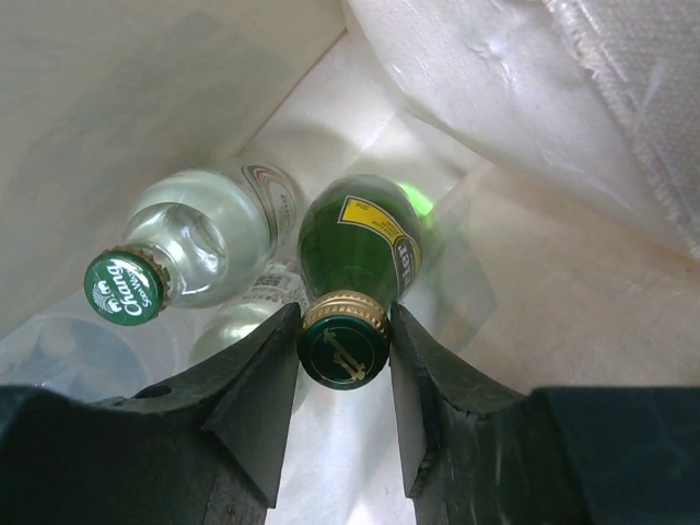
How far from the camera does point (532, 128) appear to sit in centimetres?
8.4

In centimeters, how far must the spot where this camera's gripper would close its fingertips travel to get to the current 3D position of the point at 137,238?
8.1

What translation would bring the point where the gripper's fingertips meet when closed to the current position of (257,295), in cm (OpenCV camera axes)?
(-4.9, 0.1, 8.3)

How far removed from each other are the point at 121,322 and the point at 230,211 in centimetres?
6.6

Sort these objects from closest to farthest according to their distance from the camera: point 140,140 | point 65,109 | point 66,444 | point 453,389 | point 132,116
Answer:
point 66,444 < point 453,389 < point 65,109 < point 132,116 < point 140,140

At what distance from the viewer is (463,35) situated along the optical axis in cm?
8.3

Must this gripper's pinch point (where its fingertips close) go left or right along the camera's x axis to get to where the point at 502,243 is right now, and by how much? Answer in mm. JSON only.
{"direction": "right", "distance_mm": 63}

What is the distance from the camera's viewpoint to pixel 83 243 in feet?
0.688

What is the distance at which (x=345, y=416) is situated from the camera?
0.792ft

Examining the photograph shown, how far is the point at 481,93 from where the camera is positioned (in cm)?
9.2

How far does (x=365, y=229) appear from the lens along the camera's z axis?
0.180m

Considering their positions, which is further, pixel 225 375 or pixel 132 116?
pixel 132 116

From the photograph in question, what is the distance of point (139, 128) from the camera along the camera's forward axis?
18.1 centimetres

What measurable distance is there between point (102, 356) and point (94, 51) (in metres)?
0.115

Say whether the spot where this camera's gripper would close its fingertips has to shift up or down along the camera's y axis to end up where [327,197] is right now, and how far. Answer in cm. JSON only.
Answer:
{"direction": "up", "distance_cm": 4.8}

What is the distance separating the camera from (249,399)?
84 millimetres

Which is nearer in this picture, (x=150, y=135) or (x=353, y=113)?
(x=150, y=135)

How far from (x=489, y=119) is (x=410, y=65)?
0.029 m

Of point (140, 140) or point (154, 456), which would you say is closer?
point (154, 456)

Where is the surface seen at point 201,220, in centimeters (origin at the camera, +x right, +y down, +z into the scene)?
(-6.6, -1.7, 18.1)

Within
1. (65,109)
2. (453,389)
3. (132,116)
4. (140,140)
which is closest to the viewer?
(453,389)

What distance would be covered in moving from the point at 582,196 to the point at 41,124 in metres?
0.155

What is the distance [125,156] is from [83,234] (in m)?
0.046

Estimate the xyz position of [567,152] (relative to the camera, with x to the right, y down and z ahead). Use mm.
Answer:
(39, -20, 79)

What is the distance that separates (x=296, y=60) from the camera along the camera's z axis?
0.242 metres

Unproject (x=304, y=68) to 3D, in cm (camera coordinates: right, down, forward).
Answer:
(-3.3, -11.7, 26.2)

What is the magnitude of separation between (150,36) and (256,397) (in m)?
0.112
